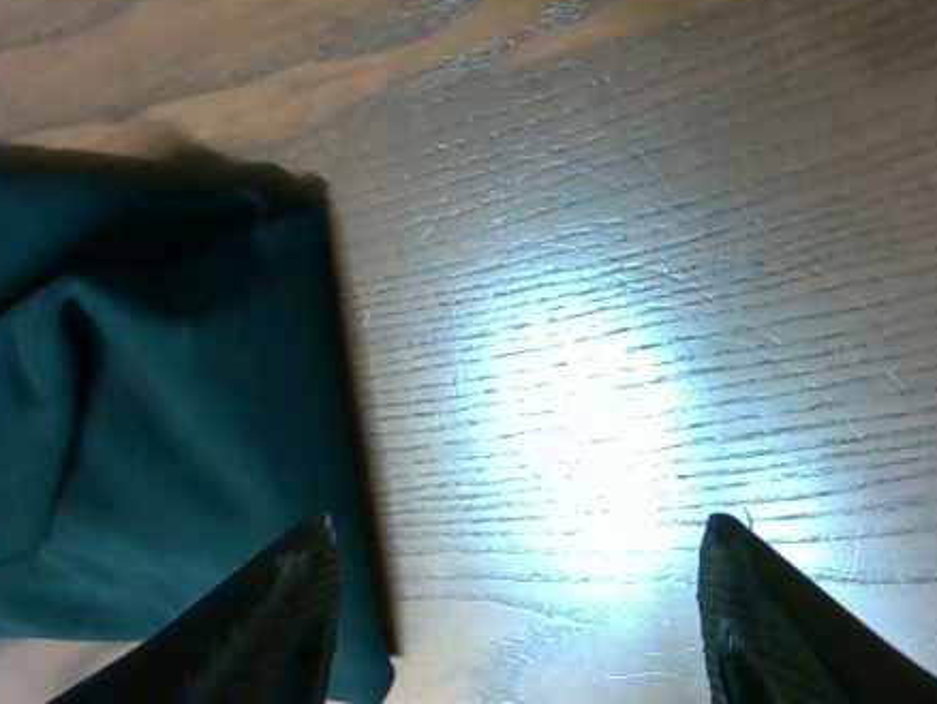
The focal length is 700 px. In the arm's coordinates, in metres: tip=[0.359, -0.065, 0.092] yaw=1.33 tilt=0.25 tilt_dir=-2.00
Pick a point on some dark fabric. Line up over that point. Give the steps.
Dark fabric: pixel (93, 403)
Spot straight below the gripper: (612, 305)
Offset right in the image ≈ -0.165 m
Offset up in the image ≈ -0.044 m
Image right, in the arm's axes = (cos(yaw), sin(yaw)) = (cos(1.33), sin(1.33)) = (0.238, 0.971)
Image up, in the arm's axes = (-sin(yaw), cos(yaw)) = (-0.971, 0.238)
Move = offset right · image right + offset up · image up = -0.165 · (0.238, 0.971) + (-0.044) · (-0.971, 0.238) = (0.003, -0.171) m
Target = tip + move = (0.359, -0.065) + (0.003, -0.171) = (0.362, -0.236) m
Length of the move = √(0.003² + (-0.171)²) = 0.171 m
Lined up already (within 0.02 m)? 0.171 ≥ 0.02, so no
